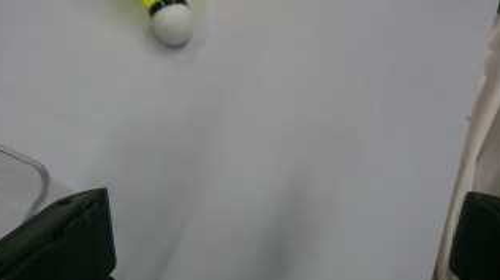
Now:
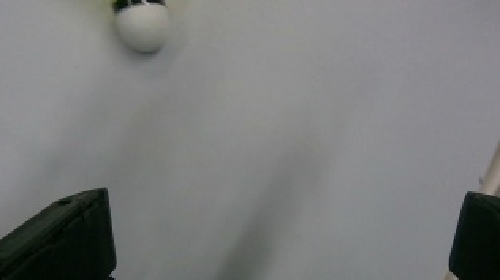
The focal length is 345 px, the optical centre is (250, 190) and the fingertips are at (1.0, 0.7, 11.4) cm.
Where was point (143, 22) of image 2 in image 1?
[170, 20]
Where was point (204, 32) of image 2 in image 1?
[219, 30]
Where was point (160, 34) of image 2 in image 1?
[184, 31]
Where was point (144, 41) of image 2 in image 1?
[172, 37]
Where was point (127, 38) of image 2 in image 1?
[158, 34]
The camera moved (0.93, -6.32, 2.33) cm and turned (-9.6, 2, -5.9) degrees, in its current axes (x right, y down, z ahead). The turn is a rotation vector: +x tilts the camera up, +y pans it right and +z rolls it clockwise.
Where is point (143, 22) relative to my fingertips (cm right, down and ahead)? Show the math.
Same point in image 1: (170, 20)
Lens distortion: small
With the camera's turn undone = (170, 20) rotated by (9.6, -2, 5.9) degrees = (171, -70)
Parallax in y = -70 - 22 = -92 px
Pixels from centre = -70 - 190 = -260 px
Depth = (focal length × move down - pixels from centre × move ahead) / parallax = (345 × (-6.32) - (-260) × 2.33) / (-92) = (-2180.4 - (-605.8)) / (-92) = -1574.6 / (-92) = 17.1 cm
Right of the camera = (x - centre x) × depth / focal length = (143 - 250) × 17.1 / 345 = -5.3 cm
Down from the camera = (y - centre y) × depth / focal length = (22 - 190) × 17.1 / 345 = -8.3 cm
From the fingertips = (right, down, depth) - fingertips = (-5.3, -8.3, 17.1) - (1.0, 0.7, 11.4) = (-6.3, -9.0, 5.7) cm
Would the fingertips close on that exact spot? no
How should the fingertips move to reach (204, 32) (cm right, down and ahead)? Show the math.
Same point in image 1: (219, 30)
Lens distortion: small
With the camera's turn undone = (219, 30) rotated by (9.6, -2, 5.9) degrees = (225, -51)
Parallax in y = -51 - 32 = -83 px
Pixels from centre = -51 - 190 = -241 px
Depth = (focal length × move down - pixels from centre × move ahead) / parallax = (345 × (-6.32) - (-241) × 2.33) / (-83) = (-2180.4 - (-561.53)) / (-83) = -1618.87 / (-83) = 19.5 cm
Right of the camera = (x - centre x) × depth / focal length = (204 - 250) × 19.5 / 345 = -2.6 cm
Down from the camera = (y - centre y) × depth / focal length = (32 - 190) × 19.5 / 345 = -8.9 cm
From the fingertips = (right, down, depth) - fingertips = (-2.6, -8.9, 19.5) - (1.0, 0.7, 11.4) = (-3.6, -9.6, 8.1) cm
Would the fingertips close on that exact spot? no
